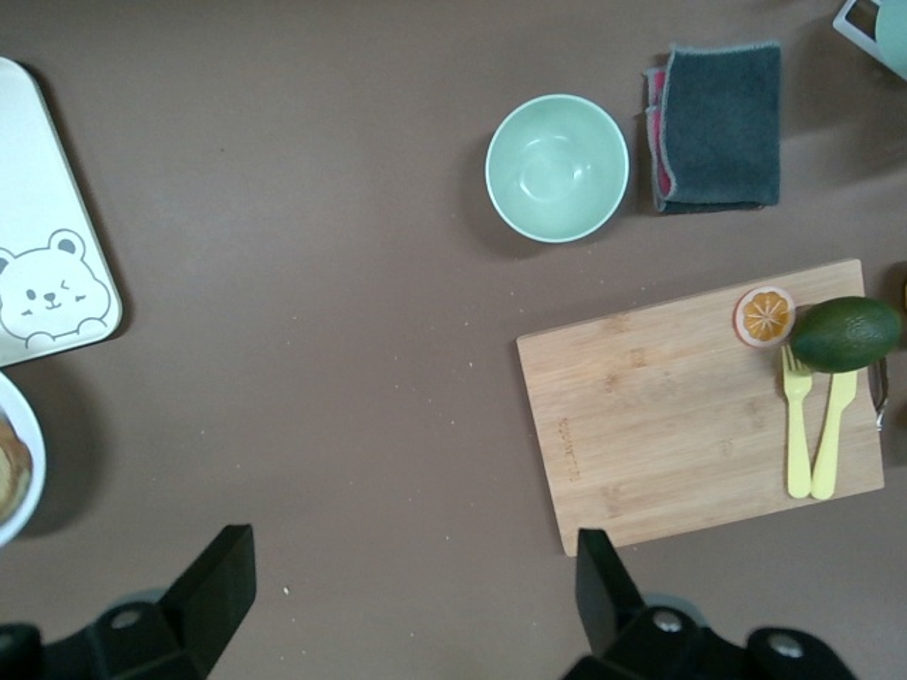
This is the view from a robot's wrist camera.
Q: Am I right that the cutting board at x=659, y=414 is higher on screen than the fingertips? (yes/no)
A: yes
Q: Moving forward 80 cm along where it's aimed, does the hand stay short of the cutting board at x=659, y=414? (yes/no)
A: no
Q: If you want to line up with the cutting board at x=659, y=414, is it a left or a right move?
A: right
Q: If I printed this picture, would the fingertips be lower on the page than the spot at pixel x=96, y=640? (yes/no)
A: no
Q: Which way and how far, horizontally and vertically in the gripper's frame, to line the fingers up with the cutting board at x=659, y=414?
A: right 21.2 cm and down 5.3 cm
